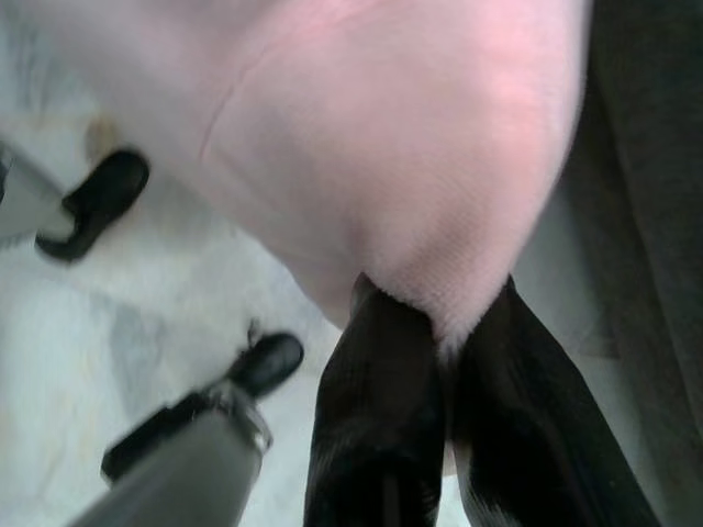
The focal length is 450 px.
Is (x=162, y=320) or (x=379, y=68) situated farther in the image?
(x=162, y=320)

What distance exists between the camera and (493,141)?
0.200 ft

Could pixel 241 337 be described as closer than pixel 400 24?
No

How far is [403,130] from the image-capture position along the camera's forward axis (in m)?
0.06

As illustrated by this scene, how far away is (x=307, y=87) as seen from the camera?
70 mm

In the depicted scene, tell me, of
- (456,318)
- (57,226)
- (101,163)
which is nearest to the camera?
(456,318)

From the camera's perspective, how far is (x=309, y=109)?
6.9 cm

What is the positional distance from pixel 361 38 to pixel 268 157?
26 millimetres

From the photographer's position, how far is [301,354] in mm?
623

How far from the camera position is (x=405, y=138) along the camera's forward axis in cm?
6.3

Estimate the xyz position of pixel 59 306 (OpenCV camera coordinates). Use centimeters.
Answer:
(-41.8, 7.5, 63.8)

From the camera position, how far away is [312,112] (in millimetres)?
69

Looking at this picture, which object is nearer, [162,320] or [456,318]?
[456,318]

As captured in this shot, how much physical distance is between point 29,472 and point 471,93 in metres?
0.83

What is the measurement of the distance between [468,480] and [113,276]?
676 millimetres

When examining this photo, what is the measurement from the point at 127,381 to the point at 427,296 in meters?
0.69

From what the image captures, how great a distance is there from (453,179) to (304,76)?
3.0cm

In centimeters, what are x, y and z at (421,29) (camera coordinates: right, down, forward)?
(1.1, -3.4, 6.6)

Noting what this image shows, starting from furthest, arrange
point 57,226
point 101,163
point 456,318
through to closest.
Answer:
1. point 101,163
2. point 57,226
3. point 456,318

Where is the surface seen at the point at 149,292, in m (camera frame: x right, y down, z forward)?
(-0.290, 0.055, 0.641)

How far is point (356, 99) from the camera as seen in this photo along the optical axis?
6.7 cm

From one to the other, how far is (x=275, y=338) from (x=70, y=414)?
323mm

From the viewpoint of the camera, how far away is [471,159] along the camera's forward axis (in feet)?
0.20
